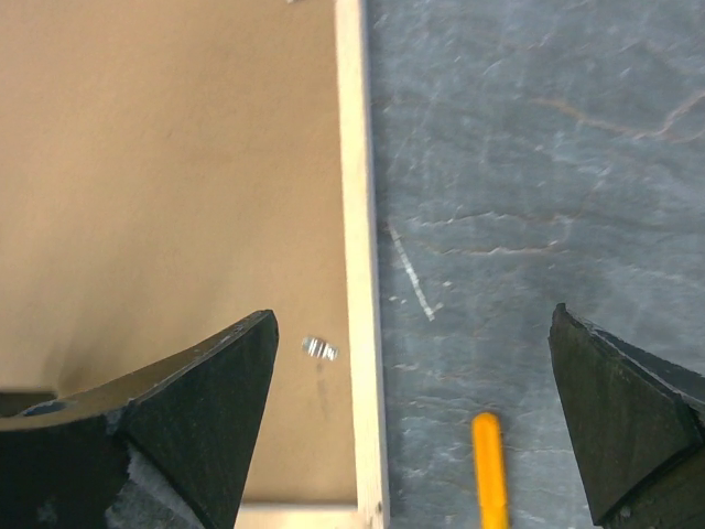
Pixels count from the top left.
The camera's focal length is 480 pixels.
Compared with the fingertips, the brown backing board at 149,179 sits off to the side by 17.8 cm to the left.
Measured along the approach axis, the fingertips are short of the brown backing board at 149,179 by 16.4 cm.
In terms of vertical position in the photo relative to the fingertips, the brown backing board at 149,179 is further up.
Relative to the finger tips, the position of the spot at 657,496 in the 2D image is lower.
